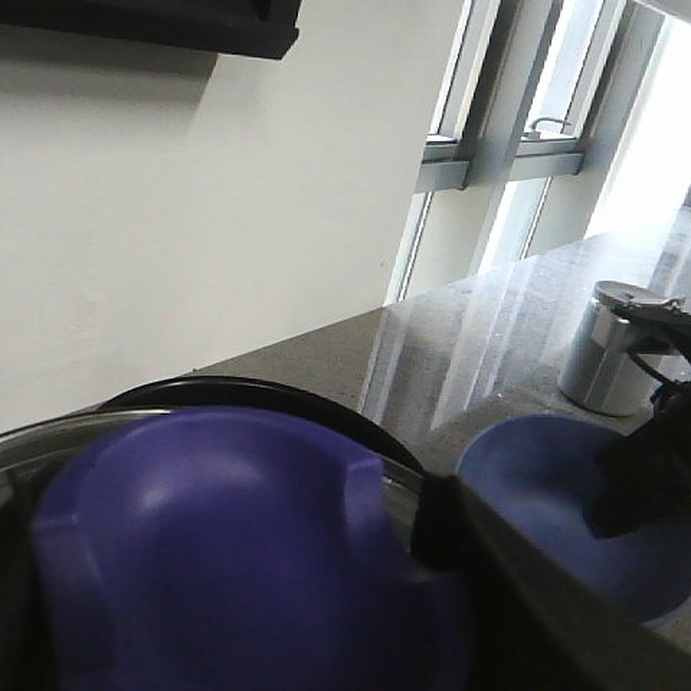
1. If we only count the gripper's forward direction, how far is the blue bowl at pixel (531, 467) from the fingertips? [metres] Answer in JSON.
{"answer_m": 0.316}
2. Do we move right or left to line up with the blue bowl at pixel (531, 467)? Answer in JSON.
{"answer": "right"}
